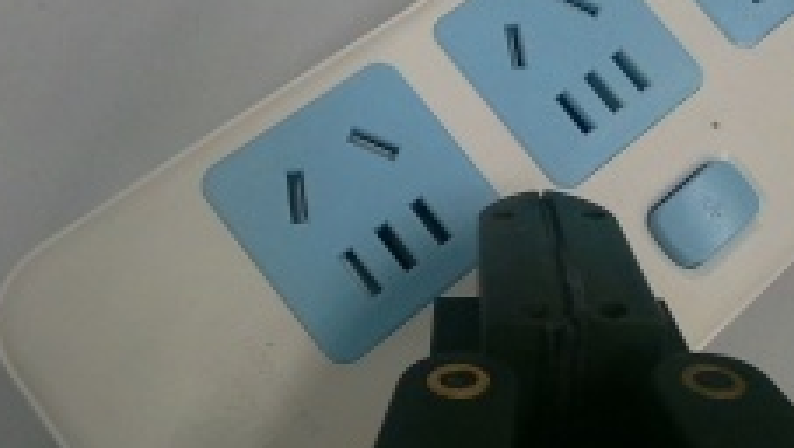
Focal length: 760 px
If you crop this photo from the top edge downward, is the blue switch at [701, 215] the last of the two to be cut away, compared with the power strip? Yes.
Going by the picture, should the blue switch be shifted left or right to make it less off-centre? Left.
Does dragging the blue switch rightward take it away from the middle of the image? Yes.
